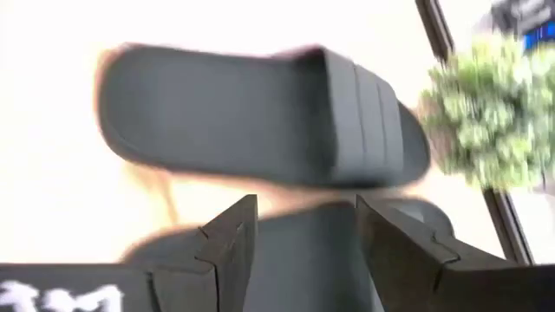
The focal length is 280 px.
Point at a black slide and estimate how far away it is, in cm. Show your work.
Position in the image: (296, 120)
Edges: (99, 115), (414, 118)
Apparent size = √((414 − 99)² + (118 − 115)²) = 315 px
Physical size ≈ 21.5 cm
Distance from the camera = focal length × physical size ÷ apparent size = 280 × 21.5 ÷ 315 = 19.1 cm
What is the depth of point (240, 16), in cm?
19.0
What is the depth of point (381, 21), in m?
0.346
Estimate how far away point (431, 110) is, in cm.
25.9
